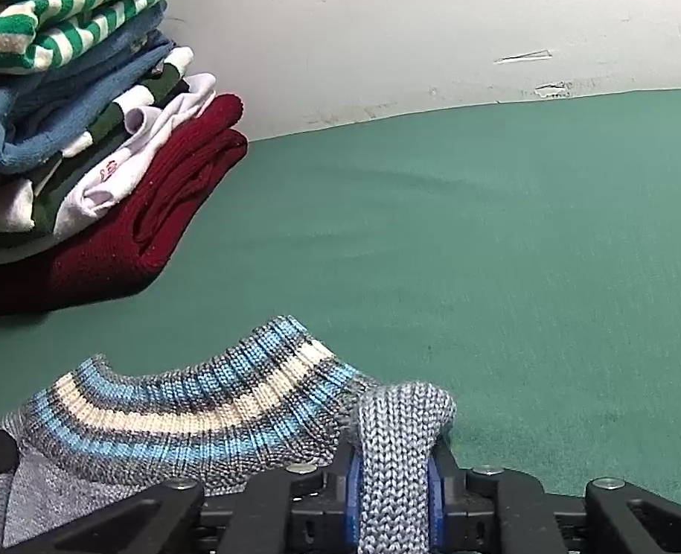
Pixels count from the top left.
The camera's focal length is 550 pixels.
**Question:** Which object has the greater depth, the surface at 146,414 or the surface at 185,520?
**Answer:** surface at 146,414

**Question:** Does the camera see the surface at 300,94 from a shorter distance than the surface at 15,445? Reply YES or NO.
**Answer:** NO

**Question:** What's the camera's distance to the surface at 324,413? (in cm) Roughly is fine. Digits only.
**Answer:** 18

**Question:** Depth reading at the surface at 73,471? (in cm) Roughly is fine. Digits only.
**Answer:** 19

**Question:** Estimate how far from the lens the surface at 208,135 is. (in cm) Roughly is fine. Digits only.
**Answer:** 39

